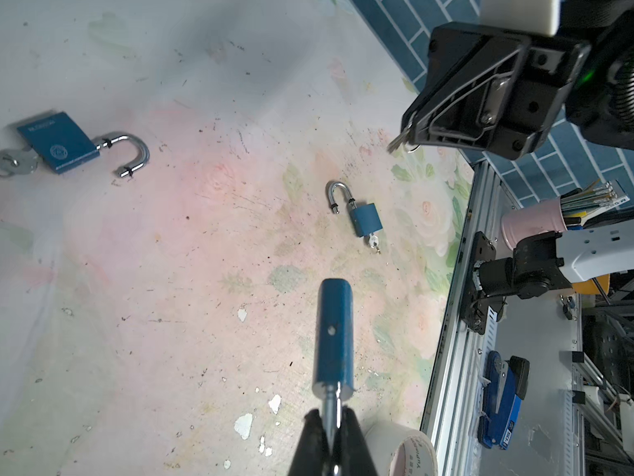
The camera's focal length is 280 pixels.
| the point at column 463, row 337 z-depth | 19 inches |
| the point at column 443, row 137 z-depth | 7 inches |
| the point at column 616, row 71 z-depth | 8 inches |
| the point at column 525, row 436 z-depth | 20 inches |
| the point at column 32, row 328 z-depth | 8 inches |
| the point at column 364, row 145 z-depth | 18 inches |
